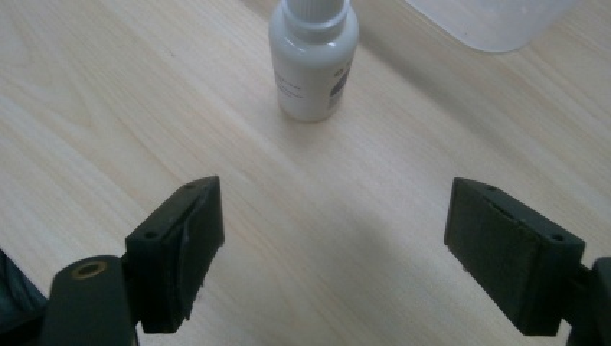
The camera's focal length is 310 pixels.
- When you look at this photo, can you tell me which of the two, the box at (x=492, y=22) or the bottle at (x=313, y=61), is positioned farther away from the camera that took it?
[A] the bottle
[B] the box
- B
